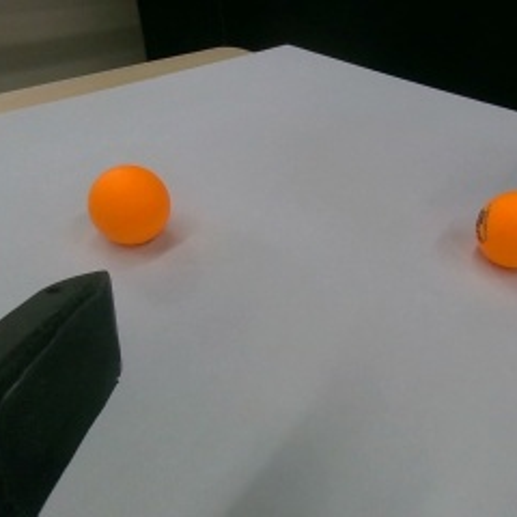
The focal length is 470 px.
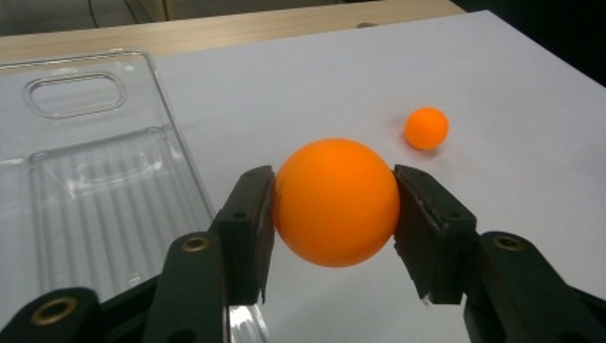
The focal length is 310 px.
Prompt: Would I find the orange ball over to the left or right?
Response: right

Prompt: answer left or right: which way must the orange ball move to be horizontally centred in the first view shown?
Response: right

